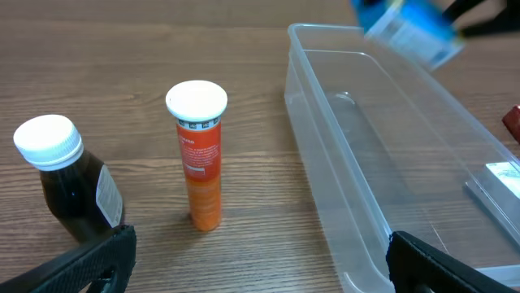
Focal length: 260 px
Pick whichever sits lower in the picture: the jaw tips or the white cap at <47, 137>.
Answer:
In the picture, the jaw tips appear lower than the white cap at <47, 137>.
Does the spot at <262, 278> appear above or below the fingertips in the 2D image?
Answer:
The spot at <262, 278> appears below the fingertips in the 2D image.
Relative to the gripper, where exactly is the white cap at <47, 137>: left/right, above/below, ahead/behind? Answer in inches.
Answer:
4.8 inches to the left, 0.5 inches up and 2.6 inches forward, relative to the hand.
